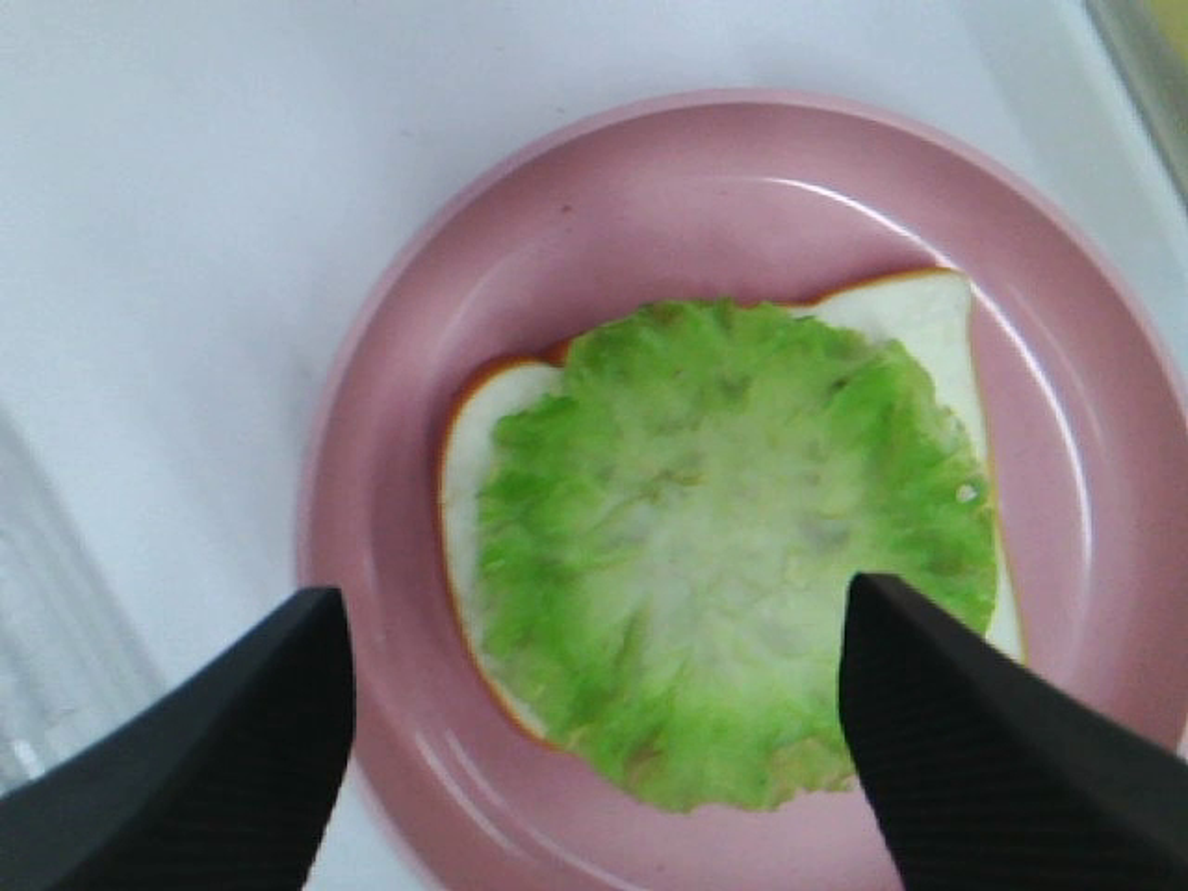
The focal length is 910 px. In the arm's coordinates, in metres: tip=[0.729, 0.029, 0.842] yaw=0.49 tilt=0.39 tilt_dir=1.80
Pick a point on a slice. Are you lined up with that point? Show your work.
Slice: pixel (665, 502)
Going straight down, the gripper lands at: (543, 553)
Offset right in the image ≈ 0.027 m
Offset up in the image ≈ 0.012 m
Image right, in the arm's axes = (cos(yaw), sin(yaw)) = (cos(0.49), sin(0.49)) = (0.882, 0.471)
Image up, in the arm's axes = (-sin(yaw), cos(yaw)) = (-0.471, 0.882)
Move = offset right * image right + offset up * image up = 0.027 * (0.882, 0.471) + 0.012 * (-0.471, 0.882) = (0.018, 0.023) m
Goal = tip + move = (0.729, 0.029) + (0.018, 0.023) = (0.747, 0.052) m
Distance to move = sqrt(0.018^2 + 0.023^2) = 0.029 m
Lined up (within 0.02 m)? 0.029 >= 0.02, so no
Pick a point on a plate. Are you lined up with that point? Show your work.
Plate: pixel (752, 195)
Going straight down, the gripper lands at: (543, 553)
Offset right in the image ≈ 0.051 m
Offset up in the image ≈ 0.085 m
Image right, in the arm's axes = (cos(yaw), sin(yaw)) = (cos(0.49), sin(0.49)) = (0.882, 0.471)
Image up, in the arm's axes = (-sin(yaw), cos(yaw)) = (-0.471, 0.882)
Move = offset right * image right + offset up * image up = 0.051 * (0.882, 0.471) + 0.085 * (-0.471, 0.882) = (0.005, 0.099) m
Goal = tip + move = (0.729, 0.029) + (0.005, 0.099) = (0.734, 0.128) m
Distance to move = sqrt(0.005^2 + 0.099^2) = 0.099 m
Lined up (within 0.02 m)? 0.099 >= 0.02, so no
